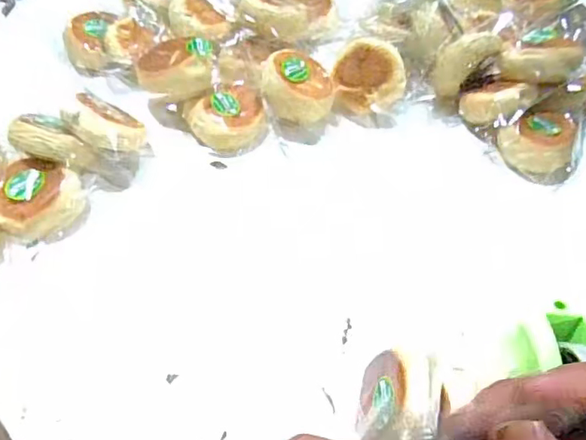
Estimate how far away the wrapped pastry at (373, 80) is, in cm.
67.8
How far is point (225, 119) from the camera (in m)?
0.622
